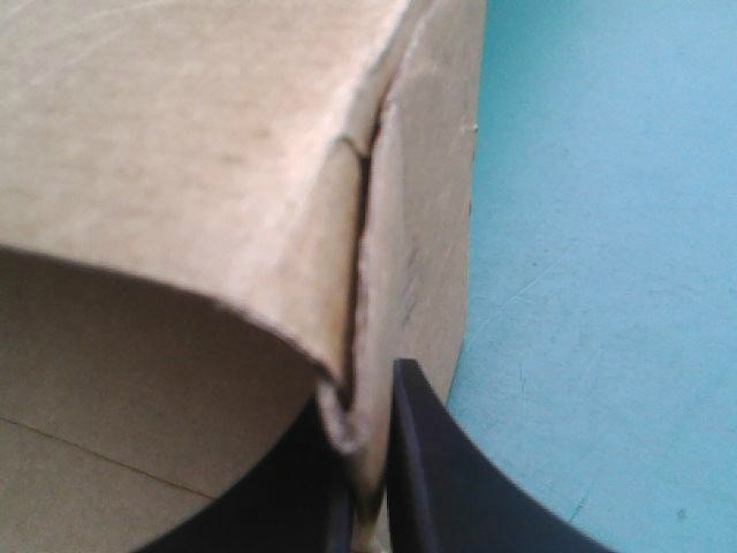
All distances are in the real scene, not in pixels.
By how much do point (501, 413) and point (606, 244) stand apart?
0.323ft

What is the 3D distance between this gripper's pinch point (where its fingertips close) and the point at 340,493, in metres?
0.051

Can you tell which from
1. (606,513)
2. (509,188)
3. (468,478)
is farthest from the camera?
(509,188)

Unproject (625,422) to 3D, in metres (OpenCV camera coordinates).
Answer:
(0.108, 0.072, 0.239)

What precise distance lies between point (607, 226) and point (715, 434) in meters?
0.102

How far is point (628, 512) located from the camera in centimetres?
22.3

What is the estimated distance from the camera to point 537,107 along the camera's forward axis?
1.059ft

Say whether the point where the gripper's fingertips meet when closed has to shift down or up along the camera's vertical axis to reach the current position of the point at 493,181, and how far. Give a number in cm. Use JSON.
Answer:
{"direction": "up", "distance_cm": 6.9}

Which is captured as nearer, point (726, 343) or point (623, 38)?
point (726, 343)

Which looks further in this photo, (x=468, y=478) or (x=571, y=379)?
(x=571, y=379)

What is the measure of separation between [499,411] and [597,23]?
0.806ft

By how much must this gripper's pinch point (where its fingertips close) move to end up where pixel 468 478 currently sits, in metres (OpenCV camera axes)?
(0.012, -0.002, -0.046)

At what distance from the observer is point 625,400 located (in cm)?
24.3

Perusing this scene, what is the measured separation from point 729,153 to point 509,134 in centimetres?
11.1

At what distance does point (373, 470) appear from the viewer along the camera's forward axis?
0.298 feet

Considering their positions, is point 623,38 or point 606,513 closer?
point 606,513

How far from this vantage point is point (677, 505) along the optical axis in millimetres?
222

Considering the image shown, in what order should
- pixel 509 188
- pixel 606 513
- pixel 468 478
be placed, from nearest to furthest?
pixel 468 478 < pixel 606 513 < pixel 509 188

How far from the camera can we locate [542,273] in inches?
10.79

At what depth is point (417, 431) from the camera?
89mm

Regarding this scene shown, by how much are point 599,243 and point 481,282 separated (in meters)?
0.061

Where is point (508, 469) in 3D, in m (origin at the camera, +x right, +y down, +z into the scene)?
(0.058, 0.090, 0.235)

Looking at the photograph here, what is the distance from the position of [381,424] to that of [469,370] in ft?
0.561

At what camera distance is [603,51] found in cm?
33.7

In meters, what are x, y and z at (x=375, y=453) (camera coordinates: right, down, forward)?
(0.001, 0.032, 0.091)

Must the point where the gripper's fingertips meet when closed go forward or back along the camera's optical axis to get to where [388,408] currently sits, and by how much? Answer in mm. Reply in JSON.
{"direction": "back", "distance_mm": 24}

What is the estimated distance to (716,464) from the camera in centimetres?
22.8
